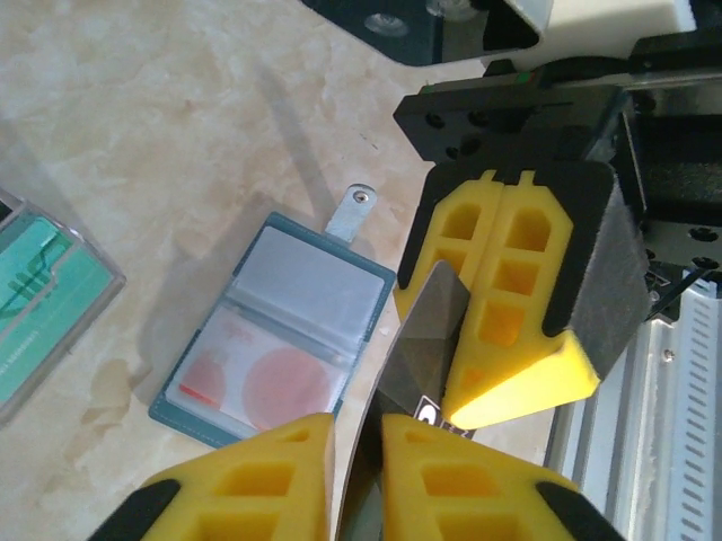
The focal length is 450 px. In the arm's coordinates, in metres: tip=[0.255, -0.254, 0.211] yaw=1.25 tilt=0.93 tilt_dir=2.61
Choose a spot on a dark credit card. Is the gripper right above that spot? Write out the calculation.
Dark credit card: at (426, 338)
Going straight down, the gripper lands at: (357, 436)
Gap right in the picture ≈ 0.015 m
Gap up in the picture ≈ 0.021 m
Picture right, in the arm's axes = (cos(yaw), sin(yaw)) = (cos(1.25), sin(1.25)) = (0.315, 0.949)
Picture up, in the arm's axes = (-sin(yaw), cos(yaw)) = (-0.949, 0.315)
Move = gap right × picture right + gap up × picture up = 0.015 × (0.315, 0.949) + 0.021 × (-0.949, 0.315) = (-0.015, 0.021) m
New position = tip + move = (0.255, -0.254) + (-0.015, 0.021) = (0.240, -0.233) m
Distance to move = √((-0.015)² + 0.021²) = 0.026 m
Lined up (within 0.02 m)? 0.026 ≥ 0.02, so no
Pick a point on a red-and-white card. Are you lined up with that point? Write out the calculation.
Red-and-white card: at (265, 383)
Going straight down, the gripper lands at: (357, 436)
Gap right in the picture ≈ -0.006 m
Gap up in the picture ≈ 0.046 m
Picture right, in the arm's axes = (cos(yaw), sin(yaw)) = (cos(1.25), sin(1.25)) = (0.315, 0.949)
Picture up, in the arm's axes = (-sin(yaw), cos(yaw)) = (-0.949, 0.315)
Move = gap right × picture right + gap up × picture up = -0.006 × (0.315, 0.949) + 0.046 × (-0.949, 0.315) = (-0.046, 0.009) m
New position = tip + move = (0.255, -0.254) + (-0.046, 0.009) = (0.209, -0.245) m
Distance to move = √((-0.046)² + 0.009²) = 0.047 m
Lined up (within 0.02 m)? 0.047 ≥ 0.02, so no
